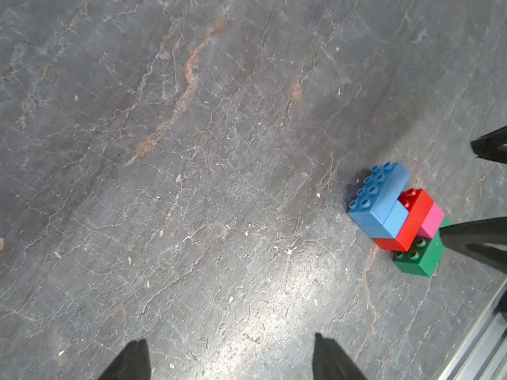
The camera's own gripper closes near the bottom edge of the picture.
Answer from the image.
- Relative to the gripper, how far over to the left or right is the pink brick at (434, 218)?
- The left/right displacement of the pink brick at (434, 218) relative to the tool tip is 0.218 m to the right.
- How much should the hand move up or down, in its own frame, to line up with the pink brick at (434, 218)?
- The up/down move of the end effector in its own frame that lines it up with the pink brick at (434, 218) is 0.057 m down.
